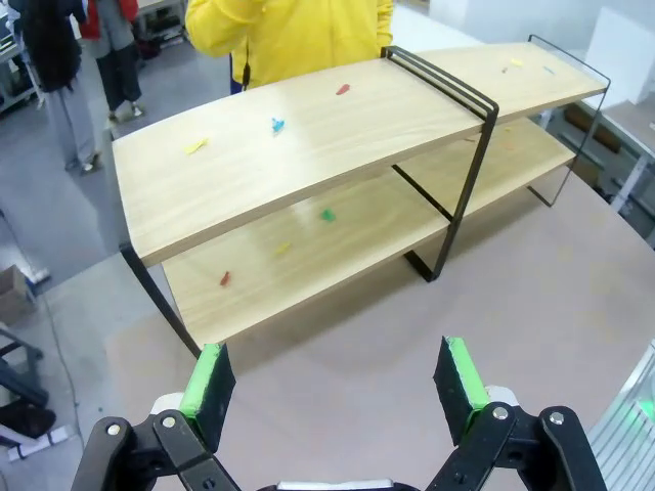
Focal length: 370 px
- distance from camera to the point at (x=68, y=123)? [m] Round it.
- 2.04 m.
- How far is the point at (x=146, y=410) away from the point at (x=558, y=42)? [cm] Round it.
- 295 cm.
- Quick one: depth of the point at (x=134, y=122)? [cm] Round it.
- 259 cm.
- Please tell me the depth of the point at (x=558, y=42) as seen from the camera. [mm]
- 1956 mm.
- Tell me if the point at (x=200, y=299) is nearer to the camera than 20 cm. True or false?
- False.
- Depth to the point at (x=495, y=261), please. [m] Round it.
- 0.69 m.
